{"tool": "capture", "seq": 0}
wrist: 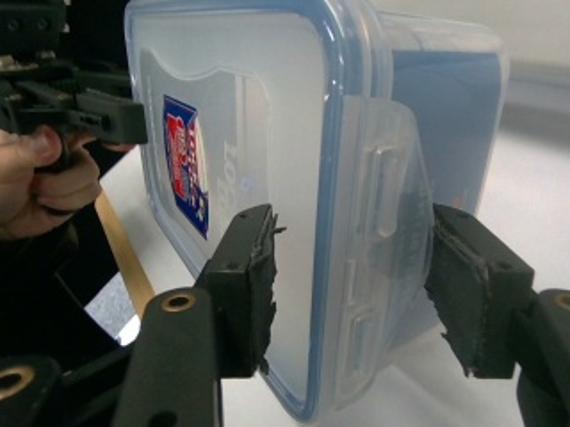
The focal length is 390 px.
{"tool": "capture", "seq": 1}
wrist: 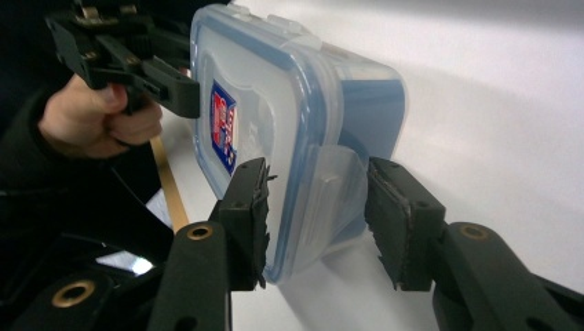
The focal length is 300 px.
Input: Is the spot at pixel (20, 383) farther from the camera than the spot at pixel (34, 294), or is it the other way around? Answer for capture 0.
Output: The spot at pixel (34, 294).
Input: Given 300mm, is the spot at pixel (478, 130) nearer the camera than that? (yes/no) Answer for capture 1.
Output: Yes.
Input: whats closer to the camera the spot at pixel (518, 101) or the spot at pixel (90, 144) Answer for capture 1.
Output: The spot at pixel (518, 101).
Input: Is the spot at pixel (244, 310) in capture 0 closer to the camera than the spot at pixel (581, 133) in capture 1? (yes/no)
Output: Yes.
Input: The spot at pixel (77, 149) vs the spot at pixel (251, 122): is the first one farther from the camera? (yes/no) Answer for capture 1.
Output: Yes.
